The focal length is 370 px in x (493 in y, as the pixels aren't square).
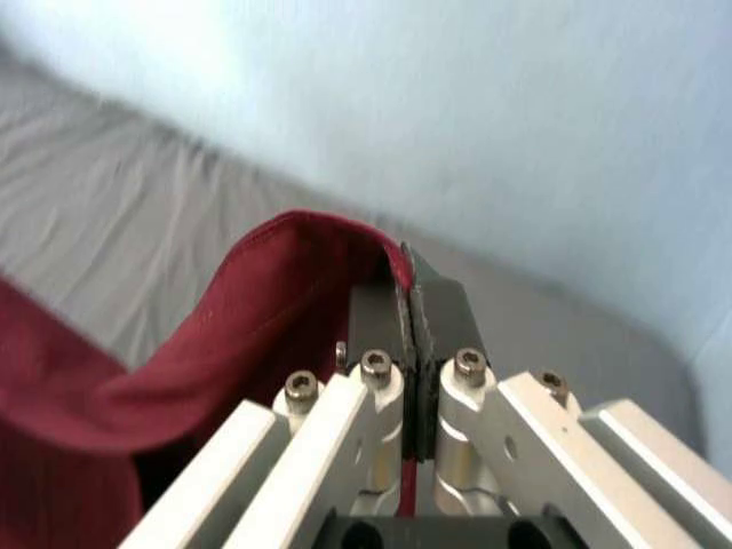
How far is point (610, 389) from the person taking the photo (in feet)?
1.440

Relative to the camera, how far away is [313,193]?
2.153ft

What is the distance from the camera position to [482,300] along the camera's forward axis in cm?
52.4

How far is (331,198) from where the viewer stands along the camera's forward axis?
647 mm

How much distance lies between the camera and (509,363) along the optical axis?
1.519ft
